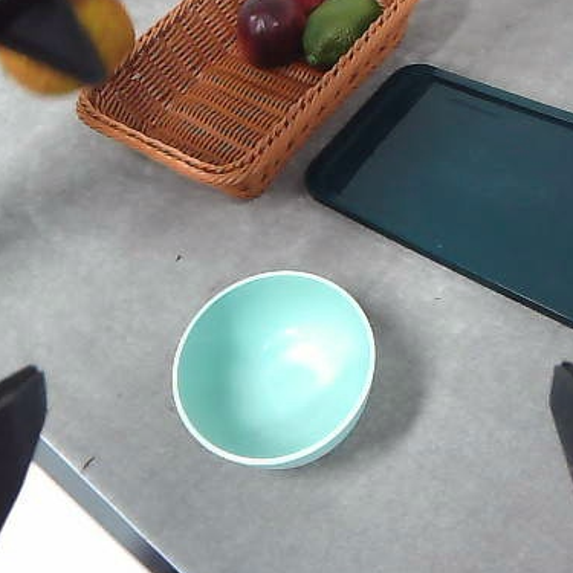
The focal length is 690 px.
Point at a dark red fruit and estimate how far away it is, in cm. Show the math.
Location: (269, 26)
Opposite edges: (237, 30), (301, 30)
Apparent size = 301 - 237 = 64 px
True size ≈ 5.5 cm
Distance = focal length * true size / apparent size = 690 * 5.5 / 64 = 59.3 cm
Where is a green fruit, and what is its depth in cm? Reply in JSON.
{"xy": [338, 26], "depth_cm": 55.9}
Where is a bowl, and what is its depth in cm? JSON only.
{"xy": [272, 369], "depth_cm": 44.4}
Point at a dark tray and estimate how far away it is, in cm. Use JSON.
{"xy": [517, 200], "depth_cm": 48.9}
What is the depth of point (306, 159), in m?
0.556
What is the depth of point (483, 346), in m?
0.433
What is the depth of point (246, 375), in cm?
44.0
